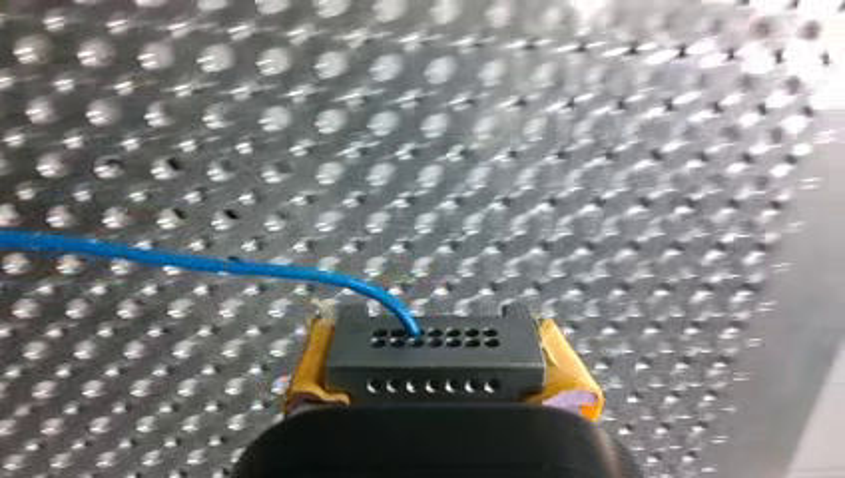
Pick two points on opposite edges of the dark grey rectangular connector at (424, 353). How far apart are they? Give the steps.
Actual span ≈ 4.1 cm
Edges: (329, 353), (541, 353)
Span in pixels = 541 - 329 = 212 px
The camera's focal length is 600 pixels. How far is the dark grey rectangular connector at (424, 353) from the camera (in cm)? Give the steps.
Distance = focal length · actual span / span in pixels = 600 · 4.1 / 212 = 11.6 cm
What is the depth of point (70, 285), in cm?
24.3
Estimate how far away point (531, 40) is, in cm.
22.1
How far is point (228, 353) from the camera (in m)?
0.264
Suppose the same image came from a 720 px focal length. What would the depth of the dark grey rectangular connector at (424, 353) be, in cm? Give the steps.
Distance = focal length · actual span / span in pixels = 720 · 4.1 / 212 = 13.9 cm
